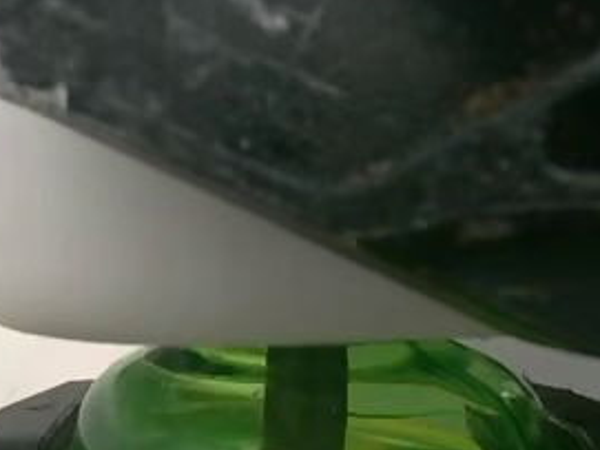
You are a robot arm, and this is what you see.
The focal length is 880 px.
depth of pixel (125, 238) Pixel (125, 238) is at a depth of 5.4 centimetres.
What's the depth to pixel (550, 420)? Pixel (550, 420) is at a depth of 7.6 centimetres.
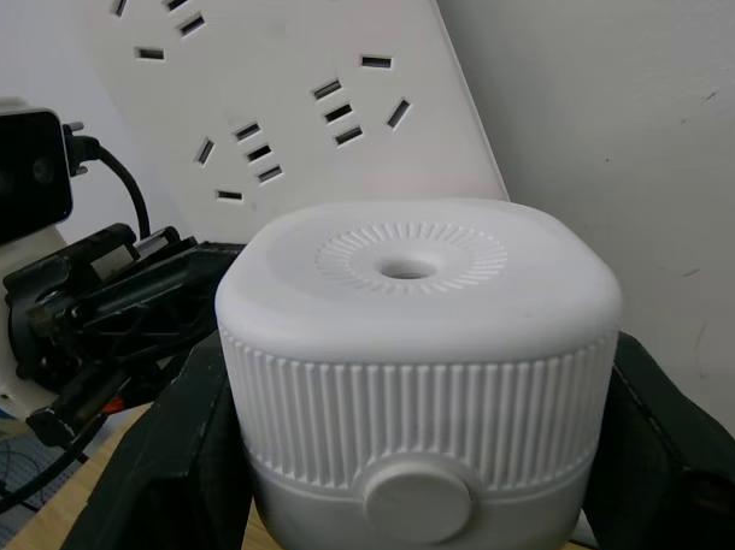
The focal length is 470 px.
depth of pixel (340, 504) Pixel (340, 504) is at a depth of 6.2 centimetres.
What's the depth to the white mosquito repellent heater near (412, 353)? The white mosquito repellent heater near (412, 353) is at a depth of 5.4 centimetres.
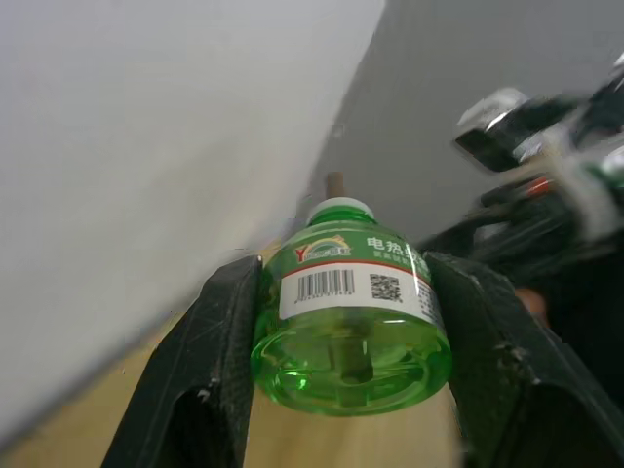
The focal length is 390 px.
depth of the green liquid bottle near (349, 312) The green liquid bottle near (349, 312) is at a depth of 7.1 centimetres.
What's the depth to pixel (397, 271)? Pixel (397, 271) is at a depth of 7.7 centimetres.
